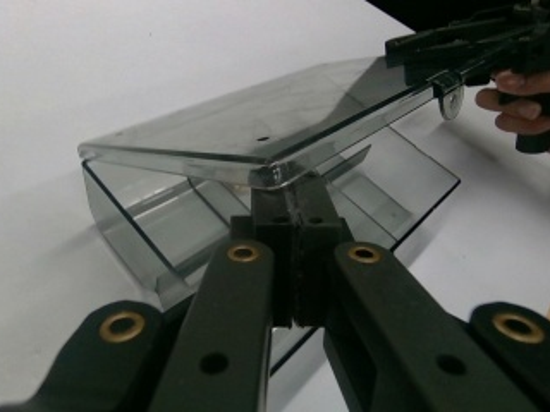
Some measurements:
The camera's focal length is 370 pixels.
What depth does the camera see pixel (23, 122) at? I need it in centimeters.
About 23 centimeters.
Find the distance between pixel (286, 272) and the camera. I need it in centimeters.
About 9 centimeters.
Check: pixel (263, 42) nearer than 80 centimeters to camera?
Yes.
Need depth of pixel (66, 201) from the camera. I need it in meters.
About 0.20 meters.
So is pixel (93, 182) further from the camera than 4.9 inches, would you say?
Yes.
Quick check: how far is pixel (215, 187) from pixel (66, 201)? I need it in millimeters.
About 86 millimeters.
